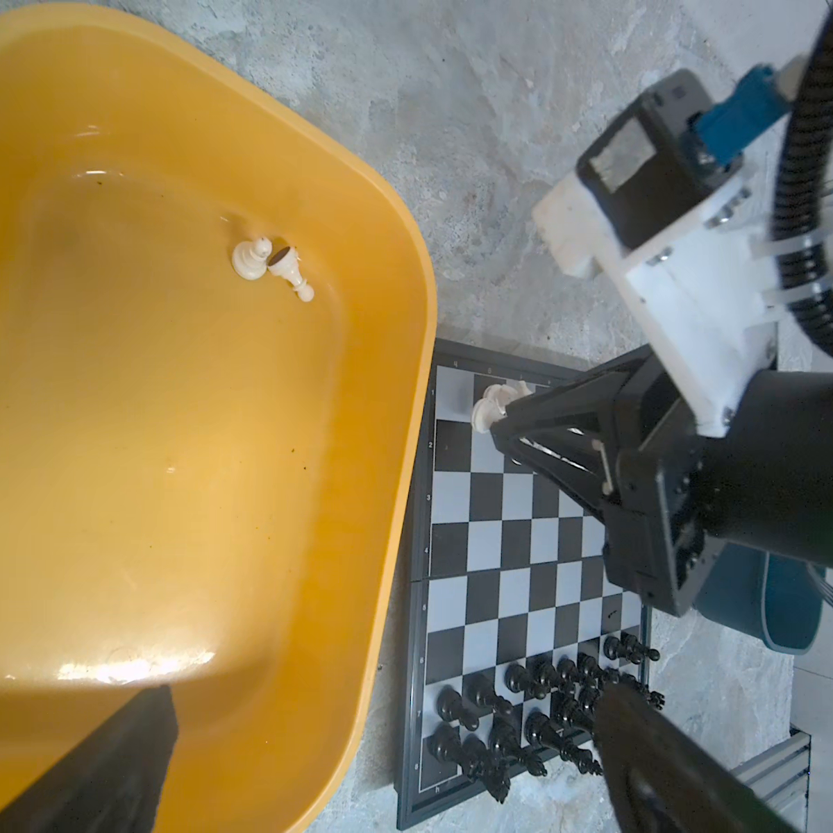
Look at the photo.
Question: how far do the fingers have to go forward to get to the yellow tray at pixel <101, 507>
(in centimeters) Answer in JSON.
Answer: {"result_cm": 9.8}

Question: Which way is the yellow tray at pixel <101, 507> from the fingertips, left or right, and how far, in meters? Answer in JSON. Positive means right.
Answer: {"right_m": -0.113}

